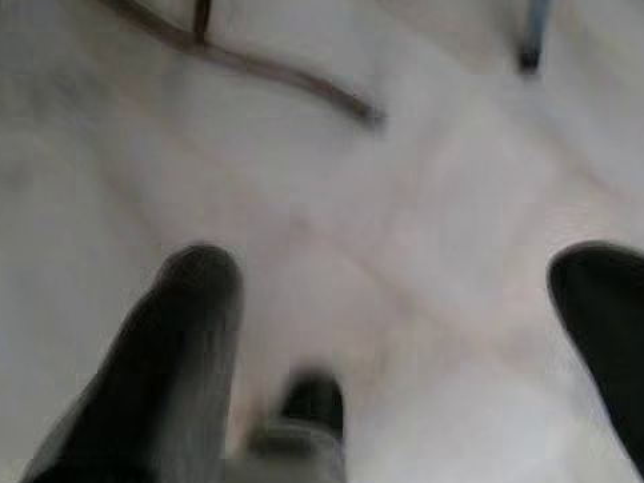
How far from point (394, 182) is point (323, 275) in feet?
0.454

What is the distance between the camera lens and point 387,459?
580 millimetres

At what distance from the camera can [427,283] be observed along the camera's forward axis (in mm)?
610

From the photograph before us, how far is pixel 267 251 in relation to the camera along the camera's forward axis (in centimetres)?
63.9

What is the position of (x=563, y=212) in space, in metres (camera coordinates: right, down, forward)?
(0.276, -0.033, 0.607)

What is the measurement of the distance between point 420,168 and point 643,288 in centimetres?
56.8

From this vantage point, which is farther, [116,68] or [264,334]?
[116,68]

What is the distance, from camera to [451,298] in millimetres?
604

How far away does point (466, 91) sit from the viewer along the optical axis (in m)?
0.648

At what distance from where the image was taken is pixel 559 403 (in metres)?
0.571

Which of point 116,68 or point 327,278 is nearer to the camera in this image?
point 327,278

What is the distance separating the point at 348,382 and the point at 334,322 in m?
0.069

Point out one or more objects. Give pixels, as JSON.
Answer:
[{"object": "dark cable", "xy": [214, 54]}]

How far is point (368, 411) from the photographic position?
0.591 meters

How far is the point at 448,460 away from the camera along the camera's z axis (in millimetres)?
573

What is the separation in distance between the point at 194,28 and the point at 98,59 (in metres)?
0.265

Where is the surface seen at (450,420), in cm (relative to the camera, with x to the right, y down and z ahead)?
(14.1, 19.8, 58.0)
